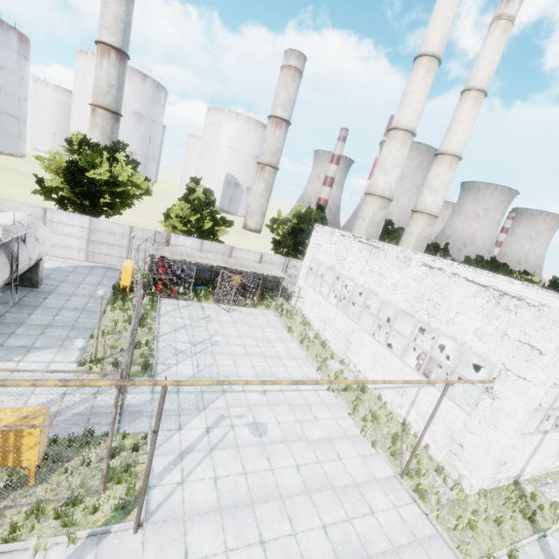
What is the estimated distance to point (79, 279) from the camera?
19703mm

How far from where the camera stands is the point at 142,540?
6965 mm

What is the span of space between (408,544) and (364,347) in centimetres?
971

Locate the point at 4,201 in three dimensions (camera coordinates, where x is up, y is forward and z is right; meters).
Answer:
(5.58, 19.95, -19.61)

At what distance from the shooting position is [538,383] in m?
9.91

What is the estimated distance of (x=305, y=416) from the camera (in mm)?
12812

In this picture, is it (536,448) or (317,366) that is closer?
(536,448)

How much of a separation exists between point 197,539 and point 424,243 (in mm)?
32137

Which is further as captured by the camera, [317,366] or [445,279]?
[317,366]

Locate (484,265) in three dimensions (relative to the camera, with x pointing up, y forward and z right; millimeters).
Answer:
(2344, 45469, 33320)

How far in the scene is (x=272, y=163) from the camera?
6931 cm

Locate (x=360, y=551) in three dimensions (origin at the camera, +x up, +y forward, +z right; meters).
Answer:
(-7.87, 8.09, 2.34)

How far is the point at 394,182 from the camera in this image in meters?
27.3

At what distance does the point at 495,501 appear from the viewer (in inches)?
440

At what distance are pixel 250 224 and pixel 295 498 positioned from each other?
67.9m

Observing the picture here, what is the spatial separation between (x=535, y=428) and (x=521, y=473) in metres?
2.71

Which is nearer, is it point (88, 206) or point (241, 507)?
point (241, 507)

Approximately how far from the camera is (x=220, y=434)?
10.6 metres

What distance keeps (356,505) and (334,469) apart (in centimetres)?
131

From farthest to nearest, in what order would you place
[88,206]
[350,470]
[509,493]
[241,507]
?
[88,206], [509,493], [350,470], [241,507]

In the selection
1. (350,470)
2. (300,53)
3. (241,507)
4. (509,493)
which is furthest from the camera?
(300,53)

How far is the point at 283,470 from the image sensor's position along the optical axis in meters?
9.88

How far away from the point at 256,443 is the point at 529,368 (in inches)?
405
